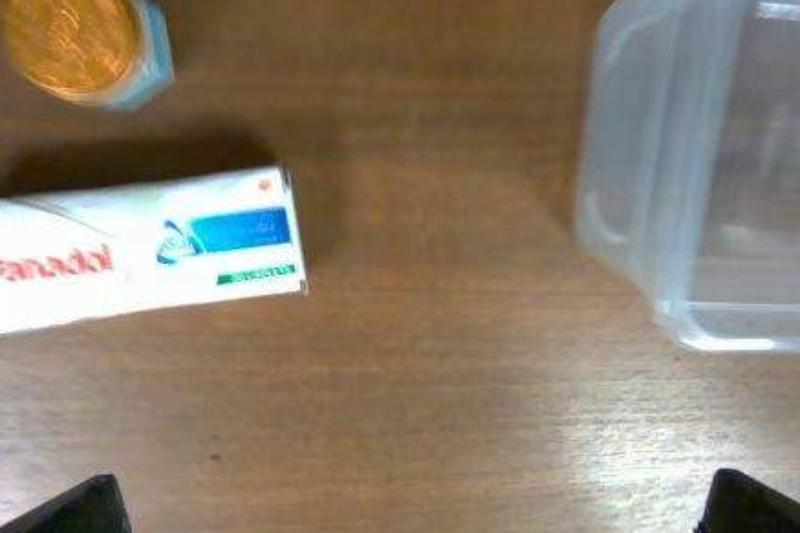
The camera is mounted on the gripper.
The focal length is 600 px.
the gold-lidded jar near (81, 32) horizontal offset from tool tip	10 cm left
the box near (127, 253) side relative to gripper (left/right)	left
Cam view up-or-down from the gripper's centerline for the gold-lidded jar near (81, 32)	up
